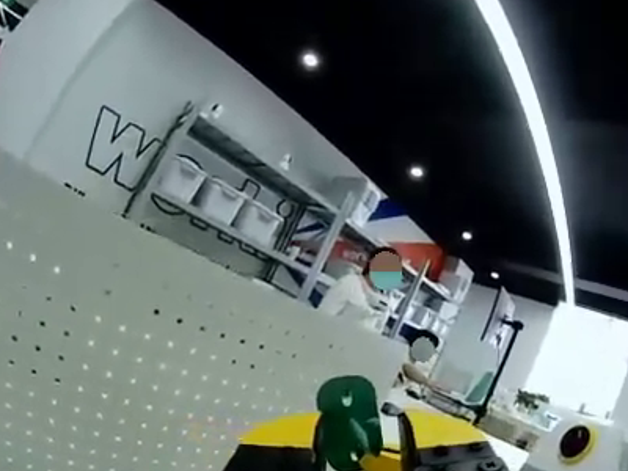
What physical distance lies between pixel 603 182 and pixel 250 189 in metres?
3.292

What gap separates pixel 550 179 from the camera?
1969mm

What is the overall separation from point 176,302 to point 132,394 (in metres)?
0.110

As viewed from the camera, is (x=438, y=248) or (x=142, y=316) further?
(x=438, y=248)

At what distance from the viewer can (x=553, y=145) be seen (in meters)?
1.710

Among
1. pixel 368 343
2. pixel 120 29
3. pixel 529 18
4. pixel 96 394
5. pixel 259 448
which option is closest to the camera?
pixel 259 448

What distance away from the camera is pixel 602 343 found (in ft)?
12.398

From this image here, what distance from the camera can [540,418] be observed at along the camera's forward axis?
2.623 m

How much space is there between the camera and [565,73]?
1558 mm

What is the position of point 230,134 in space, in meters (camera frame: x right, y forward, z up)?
(-0.583, 2.150, 0.689)

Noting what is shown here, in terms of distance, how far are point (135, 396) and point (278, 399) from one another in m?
0.182

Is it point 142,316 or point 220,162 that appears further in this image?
point 220,162

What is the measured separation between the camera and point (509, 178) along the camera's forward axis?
9.797ft

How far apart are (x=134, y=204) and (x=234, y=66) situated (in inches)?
56.35

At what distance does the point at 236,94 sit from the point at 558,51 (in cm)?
252.7

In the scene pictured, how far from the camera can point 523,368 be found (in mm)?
4594

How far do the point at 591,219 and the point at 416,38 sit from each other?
2657 millimetres

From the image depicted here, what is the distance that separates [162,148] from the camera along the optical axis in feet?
7.807

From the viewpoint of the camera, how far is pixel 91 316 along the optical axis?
0.240 m

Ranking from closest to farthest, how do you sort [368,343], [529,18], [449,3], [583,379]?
[368,343] → [529,18] → [449,3] → [583,379]

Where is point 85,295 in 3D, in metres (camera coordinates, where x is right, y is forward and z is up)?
(-0.201, 0.235, -0.047)

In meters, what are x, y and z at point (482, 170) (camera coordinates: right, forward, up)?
(1.741, 3.113, 0.711)

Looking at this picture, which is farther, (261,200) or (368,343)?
(261,200)
